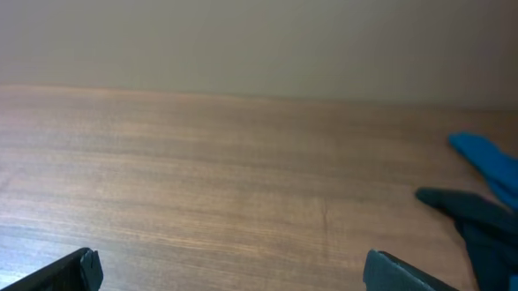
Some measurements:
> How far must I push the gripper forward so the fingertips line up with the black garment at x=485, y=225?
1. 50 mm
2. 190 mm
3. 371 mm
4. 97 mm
2
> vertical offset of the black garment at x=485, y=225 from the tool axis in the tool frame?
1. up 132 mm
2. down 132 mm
2
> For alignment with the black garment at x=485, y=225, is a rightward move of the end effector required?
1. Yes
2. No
1
